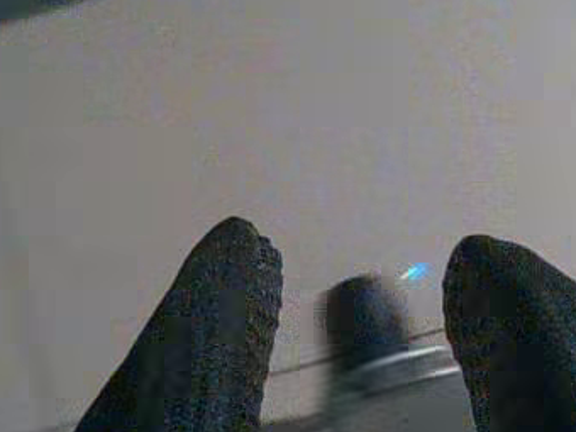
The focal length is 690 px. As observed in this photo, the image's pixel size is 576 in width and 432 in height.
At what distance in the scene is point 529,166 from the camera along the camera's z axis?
603mm

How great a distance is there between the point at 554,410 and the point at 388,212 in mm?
550

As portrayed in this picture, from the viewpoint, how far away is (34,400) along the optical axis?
64.1 cm

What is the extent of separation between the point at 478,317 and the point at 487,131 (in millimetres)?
550

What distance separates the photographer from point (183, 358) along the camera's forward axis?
7.0 centimetres

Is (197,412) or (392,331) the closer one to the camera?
(197,412)

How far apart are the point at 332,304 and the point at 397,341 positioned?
0.07 metres

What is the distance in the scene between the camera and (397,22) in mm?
622

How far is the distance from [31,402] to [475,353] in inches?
24.84

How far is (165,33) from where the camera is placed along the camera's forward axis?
643mm

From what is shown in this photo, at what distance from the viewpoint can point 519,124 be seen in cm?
60.5

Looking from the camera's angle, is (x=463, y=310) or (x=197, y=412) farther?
(x=463, y=310)

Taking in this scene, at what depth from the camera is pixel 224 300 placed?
0.263 ft

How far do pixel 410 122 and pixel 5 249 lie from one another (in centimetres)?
39.5

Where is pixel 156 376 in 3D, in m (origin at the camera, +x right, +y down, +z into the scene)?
(-0.013, 0.016, 0.067)

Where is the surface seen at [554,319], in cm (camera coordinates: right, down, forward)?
(2.8, 1.1, 7.3)

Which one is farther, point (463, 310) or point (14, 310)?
point (14, 310)

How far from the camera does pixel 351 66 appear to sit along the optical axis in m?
0.62

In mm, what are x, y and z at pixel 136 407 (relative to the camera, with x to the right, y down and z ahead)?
(-14, 18, 64)

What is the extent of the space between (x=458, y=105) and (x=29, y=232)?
0.41 meters

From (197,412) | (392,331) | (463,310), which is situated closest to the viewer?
(197,412)

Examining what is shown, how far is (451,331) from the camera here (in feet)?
0.34

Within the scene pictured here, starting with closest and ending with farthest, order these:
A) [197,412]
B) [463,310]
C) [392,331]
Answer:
[197,412], [463,310], [392,331]
